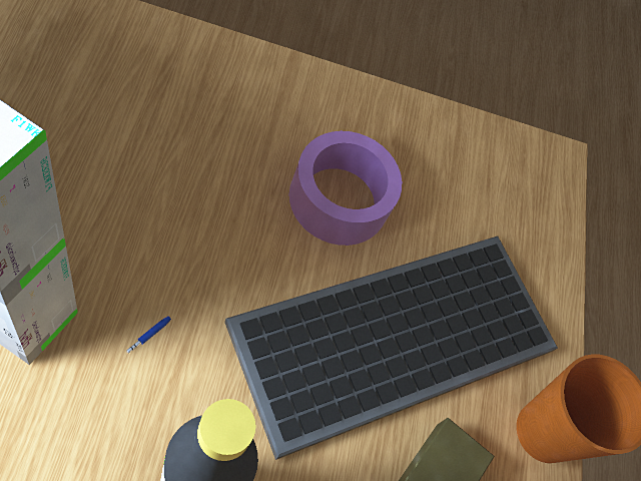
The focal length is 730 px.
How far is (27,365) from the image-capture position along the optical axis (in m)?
0.614

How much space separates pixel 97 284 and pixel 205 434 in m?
0.306

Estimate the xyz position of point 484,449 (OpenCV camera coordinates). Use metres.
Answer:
(0.143, 0.183, 0.636)

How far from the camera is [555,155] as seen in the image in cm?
85.1

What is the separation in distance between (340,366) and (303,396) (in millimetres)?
44

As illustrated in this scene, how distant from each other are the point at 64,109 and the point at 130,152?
0.260ft

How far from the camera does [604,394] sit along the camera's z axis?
64.6 cm

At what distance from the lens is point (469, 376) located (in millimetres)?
682

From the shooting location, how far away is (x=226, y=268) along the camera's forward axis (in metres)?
0.693

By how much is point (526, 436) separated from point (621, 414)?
0.280 feet

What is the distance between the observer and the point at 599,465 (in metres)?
1.598

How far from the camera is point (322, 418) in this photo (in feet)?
2.074

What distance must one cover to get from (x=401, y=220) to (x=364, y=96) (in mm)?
160

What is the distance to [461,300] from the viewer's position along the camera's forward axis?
71.4 cm

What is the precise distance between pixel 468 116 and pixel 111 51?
0.402m

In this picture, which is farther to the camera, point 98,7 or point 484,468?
point 98,7

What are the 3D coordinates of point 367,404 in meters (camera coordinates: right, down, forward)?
(0.041, 0.144, 0.645)

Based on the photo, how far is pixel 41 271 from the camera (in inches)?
20.40

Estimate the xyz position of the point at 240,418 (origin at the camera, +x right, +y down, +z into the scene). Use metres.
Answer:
(-0.043, 0.097, 0.401)
